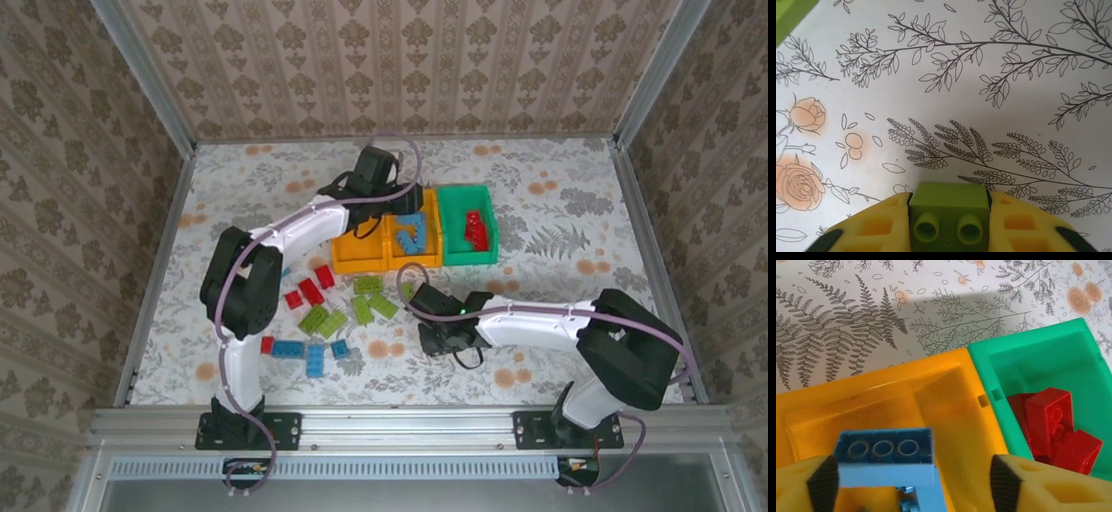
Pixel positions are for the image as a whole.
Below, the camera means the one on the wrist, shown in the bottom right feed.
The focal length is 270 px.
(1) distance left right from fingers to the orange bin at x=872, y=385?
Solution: left 2.0 centimeters
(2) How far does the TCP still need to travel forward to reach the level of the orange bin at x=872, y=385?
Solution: approximately 4.9 centimeters
